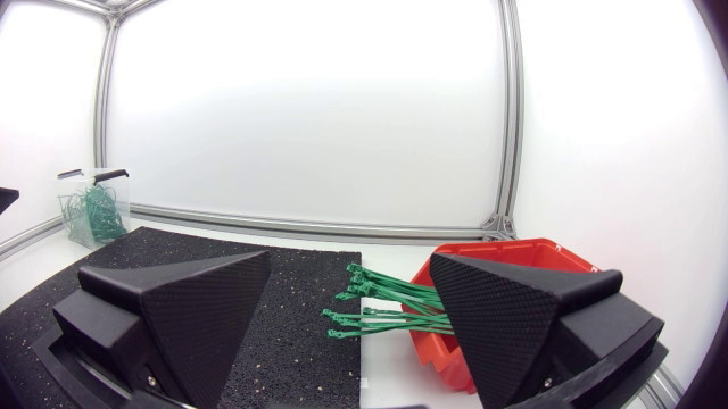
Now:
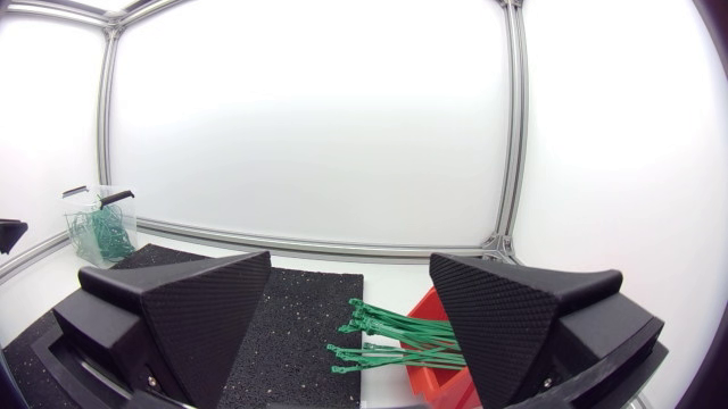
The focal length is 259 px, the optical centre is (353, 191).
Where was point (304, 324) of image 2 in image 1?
[298, 298]
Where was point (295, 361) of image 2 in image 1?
[288, 334]
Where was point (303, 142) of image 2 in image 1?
[300, 122]
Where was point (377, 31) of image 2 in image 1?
[375, 16]
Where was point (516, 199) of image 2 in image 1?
[515, 180]
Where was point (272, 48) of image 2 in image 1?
[272, 31]
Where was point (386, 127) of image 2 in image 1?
[383, 107]
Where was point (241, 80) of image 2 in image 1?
[241, 61]
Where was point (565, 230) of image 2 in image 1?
[566, 204]
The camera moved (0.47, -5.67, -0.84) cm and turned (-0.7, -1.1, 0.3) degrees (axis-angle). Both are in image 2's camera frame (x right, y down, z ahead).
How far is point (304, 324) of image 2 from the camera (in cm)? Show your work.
Match in image 1: (298, 298)
Lens distortion: too large to triangulate
Depth ≈ 36.9 cm
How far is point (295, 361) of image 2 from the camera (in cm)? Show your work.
Match in image 1: (288, 334)
Lens distortion: too large to triangulate
Depth ≈ 28.8 cm
